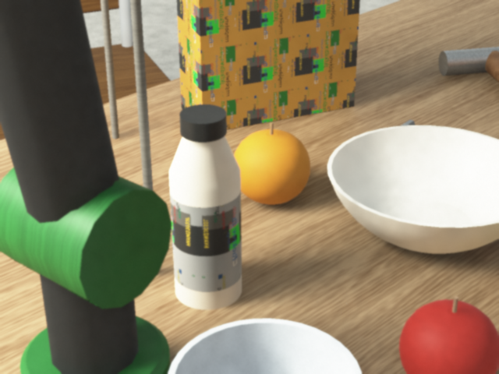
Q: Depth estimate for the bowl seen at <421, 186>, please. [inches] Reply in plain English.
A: 30.3 inches, roughly.
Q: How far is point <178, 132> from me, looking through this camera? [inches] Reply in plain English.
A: 34.7 inches.
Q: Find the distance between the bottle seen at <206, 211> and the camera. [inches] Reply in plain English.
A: Somewhere near 23.6 inches.
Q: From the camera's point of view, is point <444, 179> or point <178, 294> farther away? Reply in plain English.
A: Looks like point <444, 179>.
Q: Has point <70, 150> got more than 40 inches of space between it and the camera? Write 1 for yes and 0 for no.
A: 0
